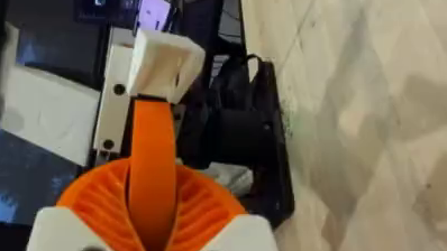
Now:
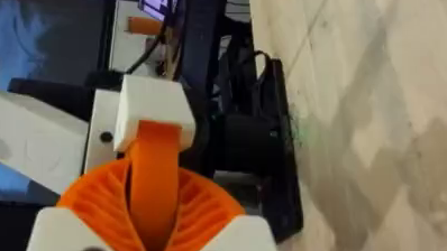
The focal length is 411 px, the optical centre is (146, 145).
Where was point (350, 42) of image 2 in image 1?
[336, 35]
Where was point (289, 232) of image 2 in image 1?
[282, 216]
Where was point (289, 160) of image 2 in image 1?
[281, 150]
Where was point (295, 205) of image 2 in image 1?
[287, 190]
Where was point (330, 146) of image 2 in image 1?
[319, 130]
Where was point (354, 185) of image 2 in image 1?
[342, 161]
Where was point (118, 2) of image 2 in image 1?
[112, 30]
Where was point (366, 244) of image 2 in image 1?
[354, 212]
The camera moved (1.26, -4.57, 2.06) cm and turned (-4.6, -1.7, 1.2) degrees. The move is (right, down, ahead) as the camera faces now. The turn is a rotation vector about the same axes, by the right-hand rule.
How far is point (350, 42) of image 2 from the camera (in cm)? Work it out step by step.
Match in image 1: (336, 35)
Lens distortion: small
Corrected for the turn = (336, 35) rotated by (4.6, 1.7, -1.2) degrees = (353, -7)
Shift in y = -7 - 42 = -49 px
Pixels from centre = -7 - 145 = -152 px
Depth = (focal length × move down - pixels from centre × move ahead) / shift = (411 × (-4.57) - (-152) × 2.06) / (-49) = (-1878.27 - (-313.12)) / (-49) = -1565.15 / (-49) = 31.9 cm
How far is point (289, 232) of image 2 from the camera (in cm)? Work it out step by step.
Match in image 1: (282, 216)
Lens distortion: small
Corrected for the turn = (282, 216) rotated by (4.6, 1.7, -1.2) degrees = (295, 180)
Shift in y = 180 - 232 = -52 px
Pixels from centre = 180 - 145 = 35 px
Depth = (focal length × move down - pixels from centre × move ahead) / shift = (411 × (-4.57) - 35 × 2.06) / (-52) = (-1878.27 - 72.1) / (-52) = -1950.37 / (-52) = 37.5 cm
